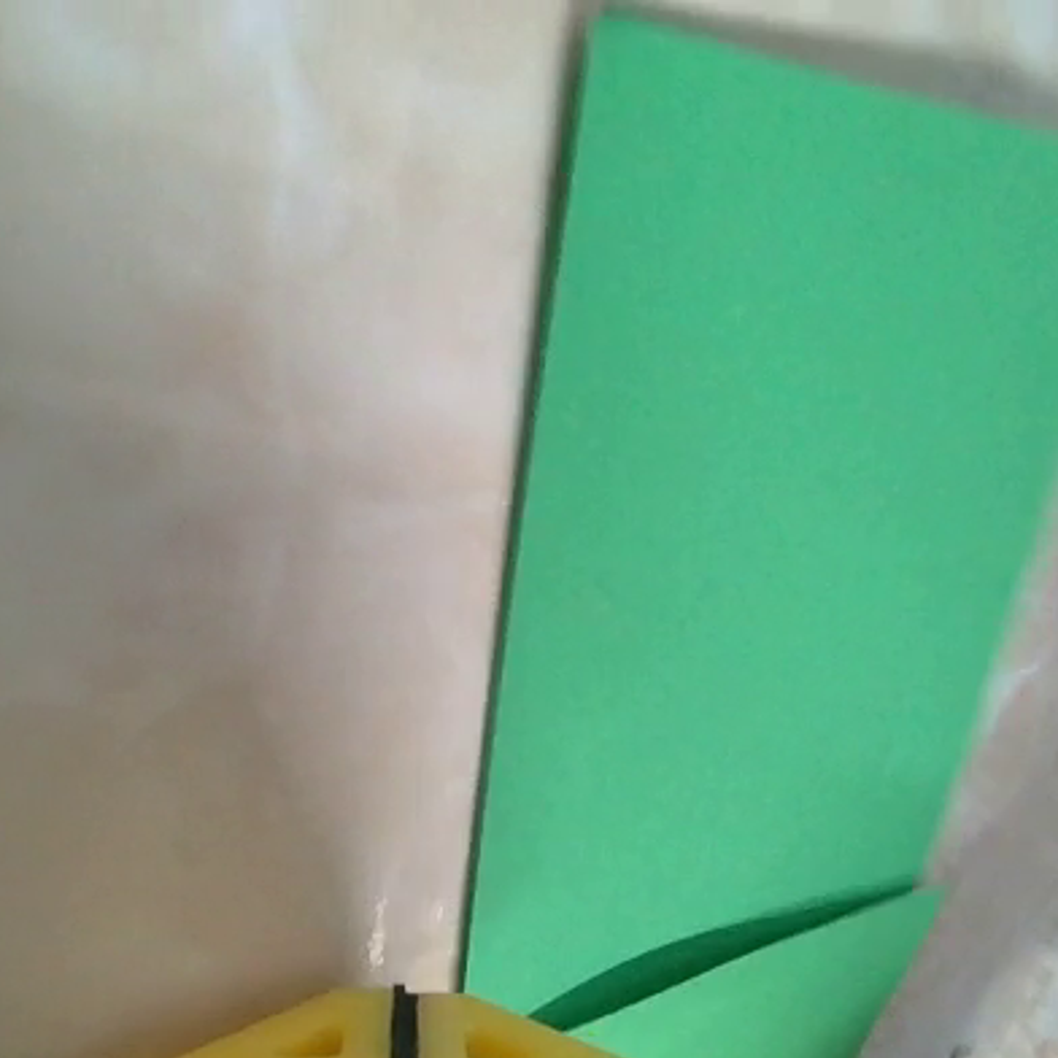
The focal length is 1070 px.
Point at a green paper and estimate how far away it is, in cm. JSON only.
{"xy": [832, 298], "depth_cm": 10.8}
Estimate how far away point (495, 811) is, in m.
0.100
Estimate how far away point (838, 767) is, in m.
0.144
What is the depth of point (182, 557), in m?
0.072
